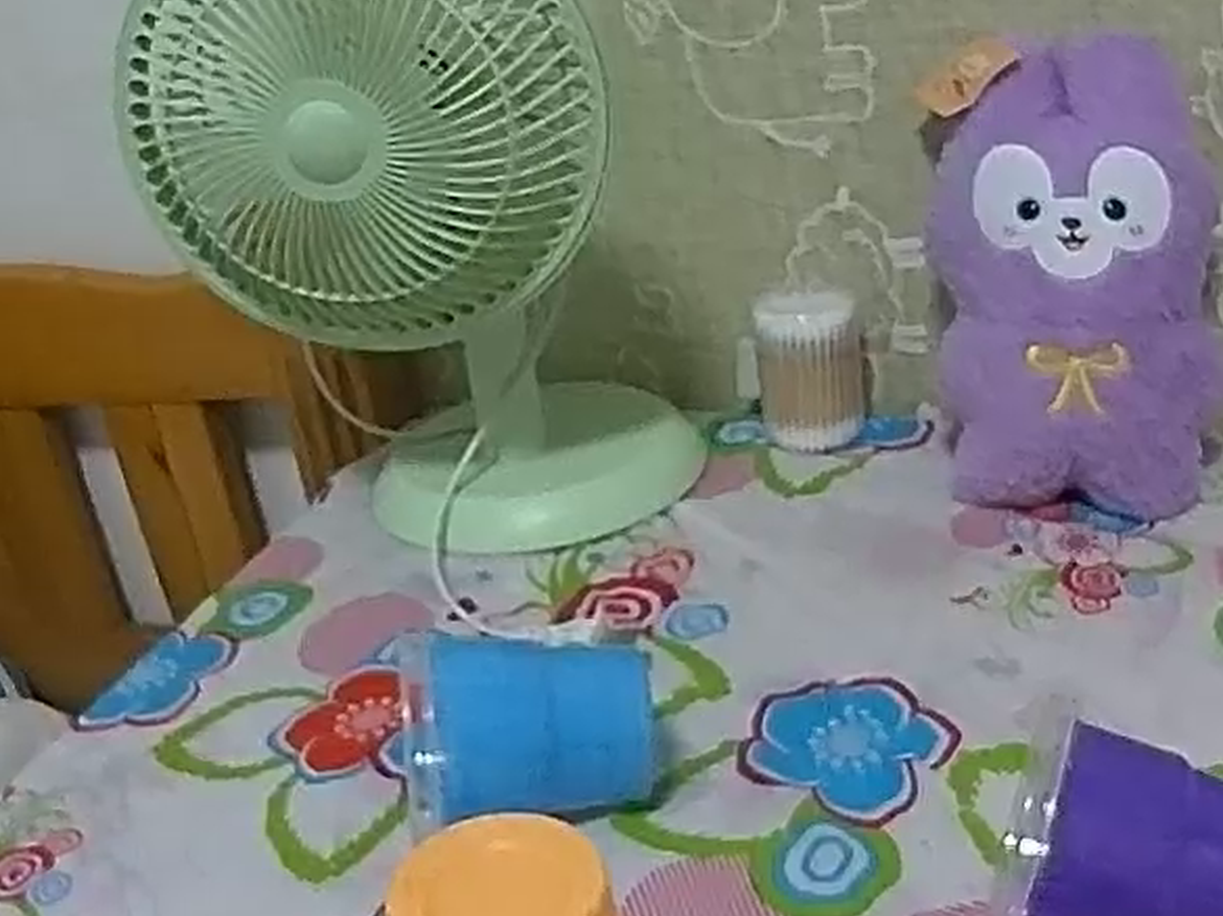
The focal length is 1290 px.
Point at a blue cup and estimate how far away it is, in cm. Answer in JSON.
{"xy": [511, 726], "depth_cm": 40.1}
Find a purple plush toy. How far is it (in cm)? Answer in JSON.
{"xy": [1069, 235], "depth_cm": 51.5}
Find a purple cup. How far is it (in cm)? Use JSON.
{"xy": [1127, 848], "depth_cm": 30.1}
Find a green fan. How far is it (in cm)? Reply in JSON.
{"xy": [360, 65], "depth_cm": 47.4}
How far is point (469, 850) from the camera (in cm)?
31.2
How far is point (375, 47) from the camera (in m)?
0.47
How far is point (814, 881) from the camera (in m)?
0.39
